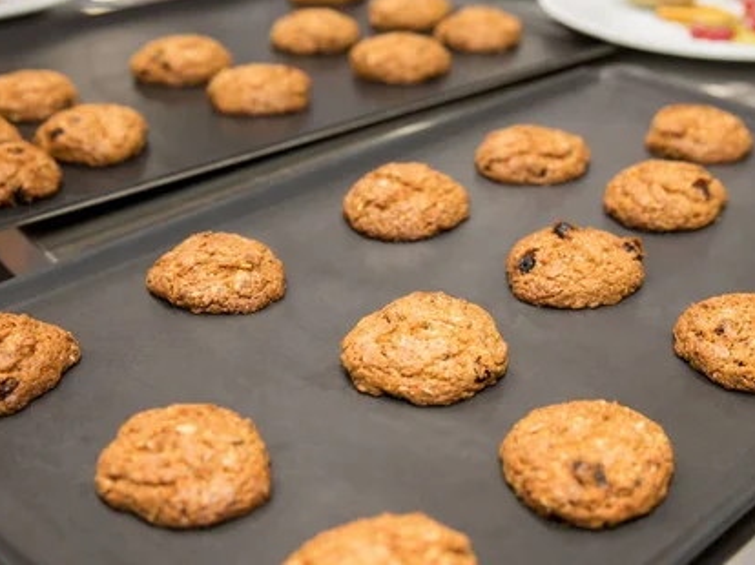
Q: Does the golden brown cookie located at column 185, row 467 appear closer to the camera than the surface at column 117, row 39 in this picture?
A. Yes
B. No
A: A. Yes
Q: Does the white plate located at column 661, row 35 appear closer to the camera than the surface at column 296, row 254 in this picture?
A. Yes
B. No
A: B. No
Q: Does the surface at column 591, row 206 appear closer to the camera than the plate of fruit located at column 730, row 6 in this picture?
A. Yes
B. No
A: A. Yes
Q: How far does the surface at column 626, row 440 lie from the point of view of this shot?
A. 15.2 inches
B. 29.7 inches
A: B. 29.7 inches
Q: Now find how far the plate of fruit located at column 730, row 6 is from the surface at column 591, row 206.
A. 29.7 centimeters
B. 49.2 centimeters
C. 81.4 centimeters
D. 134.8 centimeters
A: A. 29.7 centimeters
